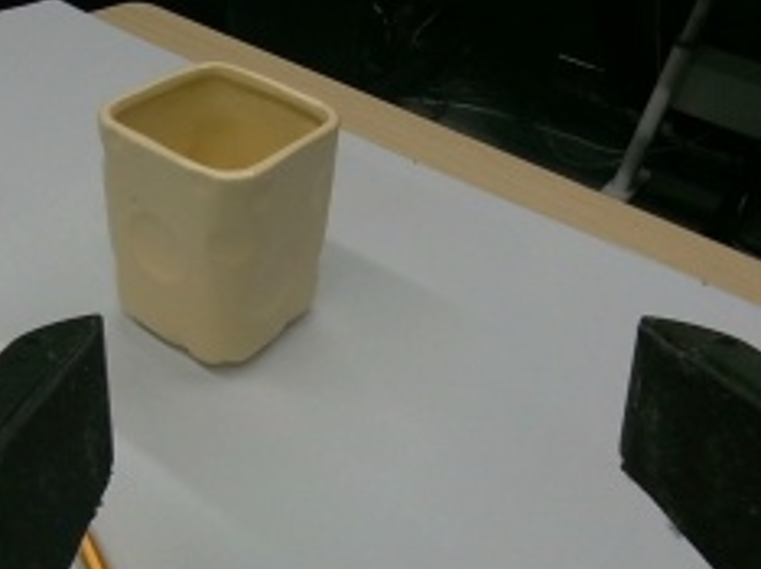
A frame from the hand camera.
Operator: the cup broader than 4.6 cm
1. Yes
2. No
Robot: 1
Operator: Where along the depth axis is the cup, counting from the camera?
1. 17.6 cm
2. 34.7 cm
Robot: 2
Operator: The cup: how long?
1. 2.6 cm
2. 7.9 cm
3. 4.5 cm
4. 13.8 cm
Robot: 4
